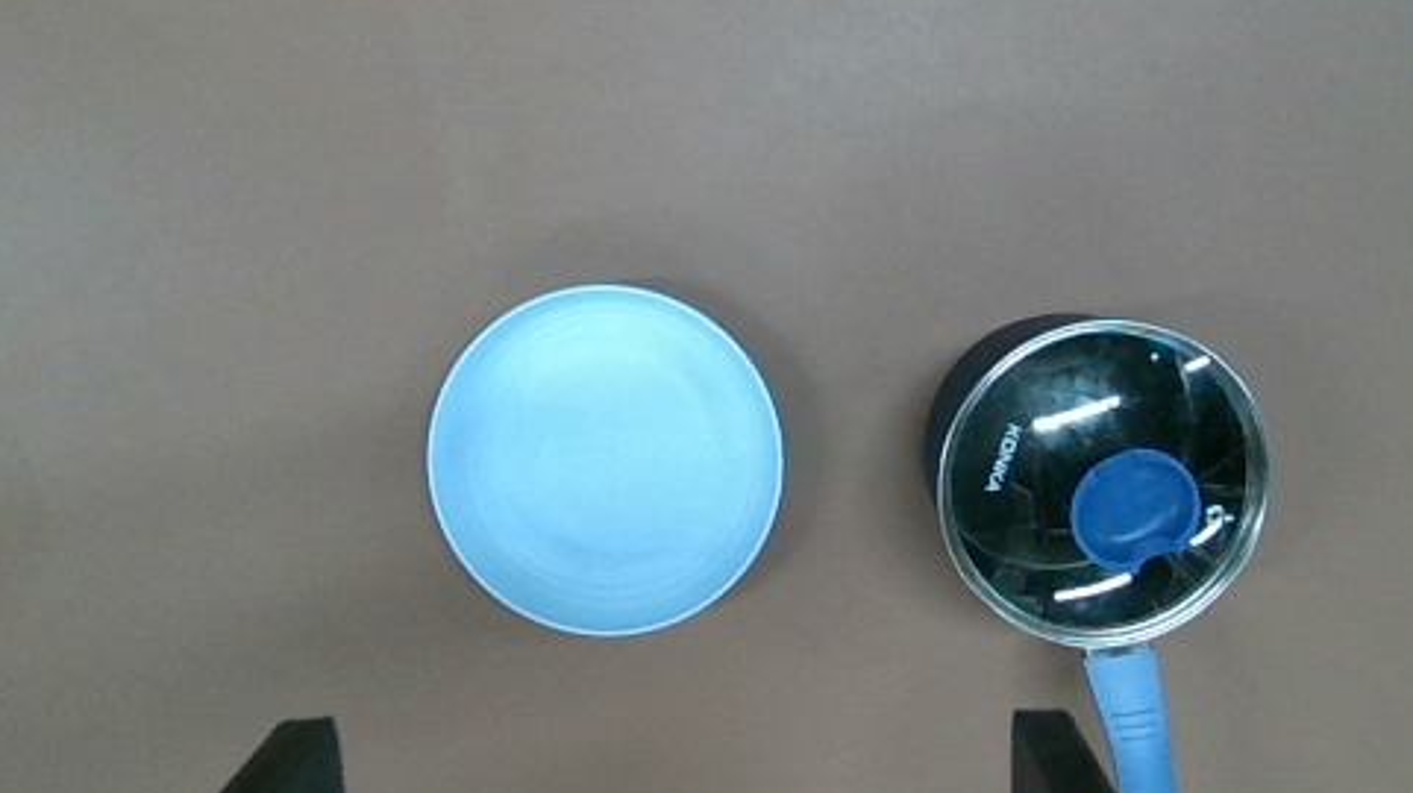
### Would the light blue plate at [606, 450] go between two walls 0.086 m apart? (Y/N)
N

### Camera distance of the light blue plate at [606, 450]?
Roughly 66.4 cm from the viewpoint.

